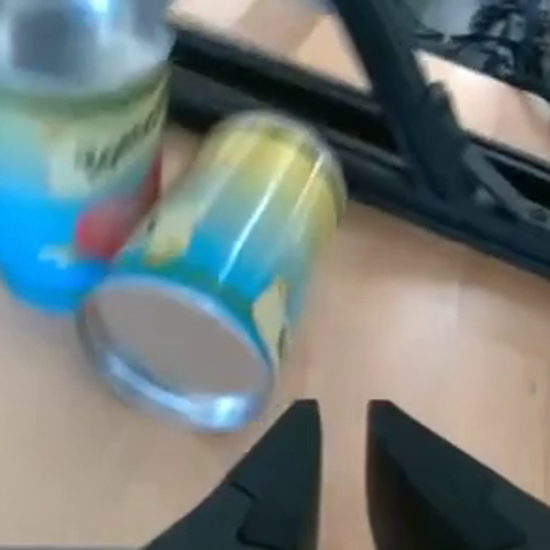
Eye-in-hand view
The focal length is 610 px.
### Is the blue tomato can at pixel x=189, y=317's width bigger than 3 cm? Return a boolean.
true

